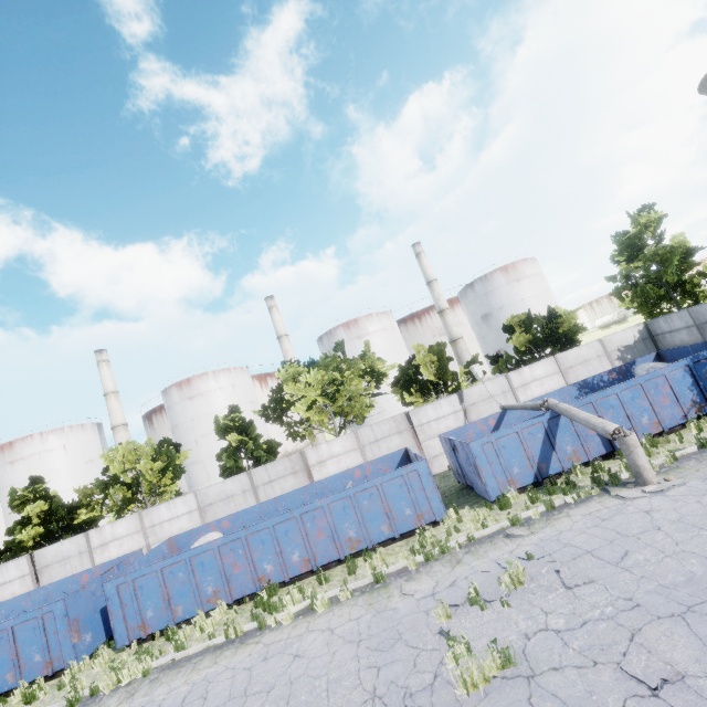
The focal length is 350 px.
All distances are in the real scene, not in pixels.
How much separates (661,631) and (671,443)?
9089mm

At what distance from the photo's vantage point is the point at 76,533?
76.2ft

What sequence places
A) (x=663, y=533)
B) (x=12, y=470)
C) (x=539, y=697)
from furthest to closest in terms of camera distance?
(x=12, y=470) → (x=663, y=533) → (x=539, y=697)

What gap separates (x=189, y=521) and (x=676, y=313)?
28.1 m

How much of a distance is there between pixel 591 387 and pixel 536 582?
1283 cm

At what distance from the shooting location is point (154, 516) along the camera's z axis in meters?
18.8

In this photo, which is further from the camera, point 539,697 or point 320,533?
point 320,533

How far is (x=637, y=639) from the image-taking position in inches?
213

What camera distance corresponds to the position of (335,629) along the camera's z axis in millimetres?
8562

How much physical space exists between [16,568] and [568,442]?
88.1 feet

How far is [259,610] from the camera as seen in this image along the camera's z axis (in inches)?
413

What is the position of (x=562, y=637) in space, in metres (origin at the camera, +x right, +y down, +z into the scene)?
(3.51, 4.77, 5.92)

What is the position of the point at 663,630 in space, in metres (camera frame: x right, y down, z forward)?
(4.73, 4.22, 5.39)

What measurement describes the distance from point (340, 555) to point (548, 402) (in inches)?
361

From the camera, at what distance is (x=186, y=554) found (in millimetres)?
12023

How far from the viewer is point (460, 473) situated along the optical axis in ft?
49.9

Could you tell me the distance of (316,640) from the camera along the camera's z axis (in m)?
8.41

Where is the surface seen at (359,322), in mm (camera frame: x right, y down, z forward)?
(878, -4551, 51094)

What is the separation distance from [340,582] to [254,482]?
31.3ft

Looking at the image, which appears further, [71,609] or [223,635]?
[71,609]

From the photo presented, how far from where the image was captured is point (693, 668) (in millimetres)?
4691

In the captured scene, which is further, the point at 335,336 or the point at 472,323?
the point at 472,323

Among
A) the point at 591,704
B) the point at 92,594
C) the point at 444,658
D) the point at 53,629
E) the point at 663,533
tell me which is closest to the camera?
the point at 591,704
